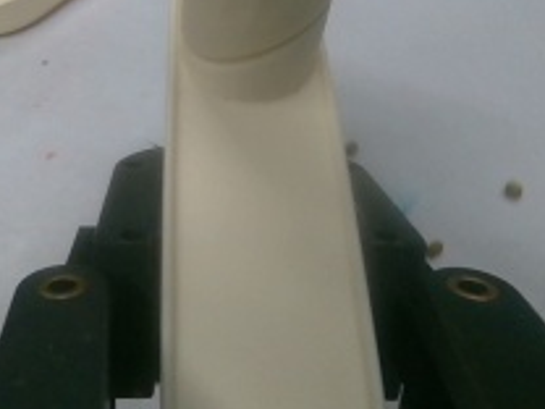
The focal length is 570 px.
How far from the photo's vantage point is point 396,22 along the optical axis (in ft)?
0.788

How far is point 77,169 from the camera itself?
0.719 feet

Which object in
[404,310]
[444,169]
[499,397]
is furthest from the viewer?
[444,169]

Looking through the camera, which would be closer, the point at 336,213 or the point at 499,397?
the point at 499,397

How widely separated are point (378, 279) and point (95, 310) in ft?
0.130

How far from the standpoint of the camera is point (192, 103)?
92 mm

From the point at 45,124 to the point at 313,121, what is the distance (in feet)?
0.591

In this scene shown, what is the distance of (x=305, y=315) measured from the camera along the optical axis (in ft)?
0.248

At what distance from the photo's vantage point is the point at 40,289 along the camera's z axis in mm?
69

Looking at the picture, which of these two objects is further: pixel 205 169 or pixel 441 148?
pixel 441 148

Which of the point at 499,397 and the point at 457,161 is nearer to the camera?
the point at 499,397

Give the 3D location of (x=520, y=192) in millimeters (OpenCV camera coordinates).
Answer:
(75, -4, 188)

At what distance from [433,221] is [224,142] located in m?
0.114

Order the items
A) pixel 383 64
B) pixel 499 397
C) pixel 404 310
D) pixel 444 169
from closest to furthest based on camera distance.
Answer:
1. pixel 499 397
2. pixel 404 310
3. pixel 444 169
4. pixel 383 64

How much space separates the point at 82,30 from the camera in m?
0.272

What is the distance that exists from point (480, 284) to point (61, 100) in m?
0.213

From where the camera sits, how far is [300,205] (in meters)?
0.084

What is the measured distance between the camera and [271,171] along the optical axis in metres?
0.087

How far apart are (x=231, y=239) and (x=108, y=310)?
0.021 m

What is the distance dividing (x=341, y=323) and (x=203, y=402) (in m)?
0.020

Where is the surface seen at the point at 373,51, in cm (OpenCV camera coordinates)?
(3.9, -6.1, 23.2)

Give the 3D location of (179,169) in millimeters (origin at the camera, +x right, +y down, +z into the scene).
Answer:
(-14, -5, 86)

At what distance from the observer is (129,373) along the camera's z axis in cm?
7.7
